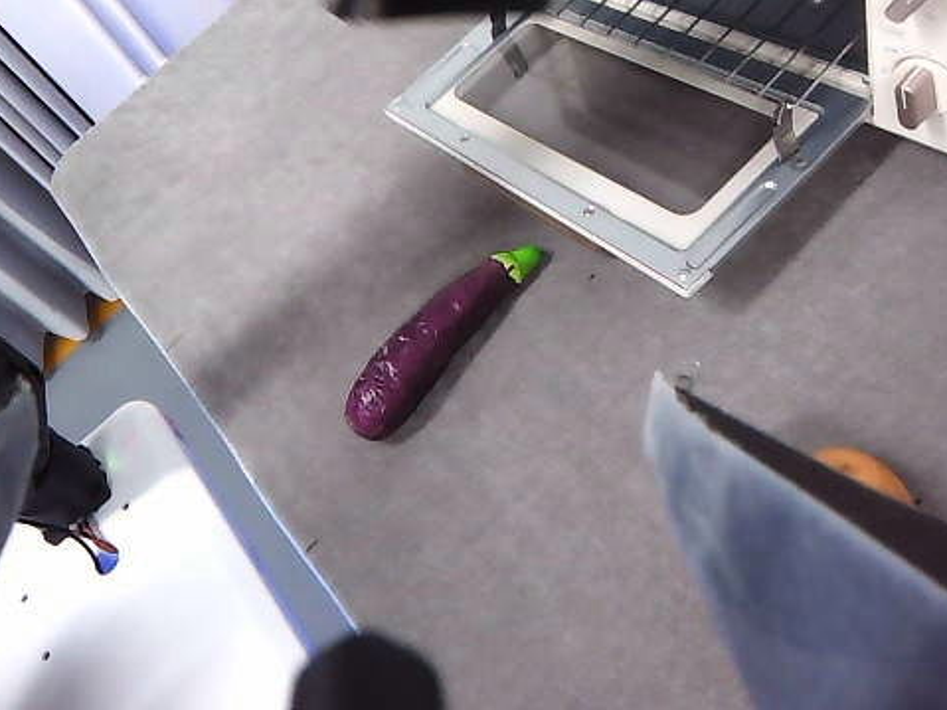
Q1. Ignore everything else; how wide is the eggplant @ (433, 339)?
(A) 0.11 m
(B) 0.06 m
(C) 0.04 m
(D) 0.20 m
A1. C

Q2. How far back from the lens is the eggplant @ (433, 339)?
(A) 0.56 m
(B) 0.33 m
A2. A

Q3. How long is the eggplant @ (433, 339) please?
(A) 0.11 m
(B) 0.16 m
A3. B

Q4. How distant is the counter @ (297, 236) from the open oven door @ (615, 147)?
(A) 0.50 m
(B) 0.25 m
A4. B

